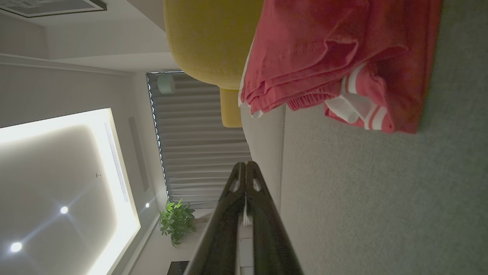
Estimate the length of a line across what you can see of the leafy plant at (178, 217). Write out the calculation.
Real size: about 74.1 cm
Edges: (161, 232), (190, 208)
Size in the image = sqrt((190 - 161)^2 + (232 - 208)^2) = 38 px
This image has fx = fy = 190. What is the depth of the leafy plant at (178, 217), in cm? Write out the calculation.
Depth = focal length * real size / size in the image = 190 * 74.1 / 38 = 370.5 cm
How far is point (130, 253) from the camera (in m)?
3.267
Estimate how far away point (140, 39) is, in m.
1.644
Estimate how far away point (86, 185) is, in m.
2.387
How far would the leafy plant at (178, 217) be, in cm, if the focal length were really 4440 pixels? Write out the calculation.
Depth = focal length * real size / size in the image = 4440 * 74.1 / 38 = 8658.0 cm
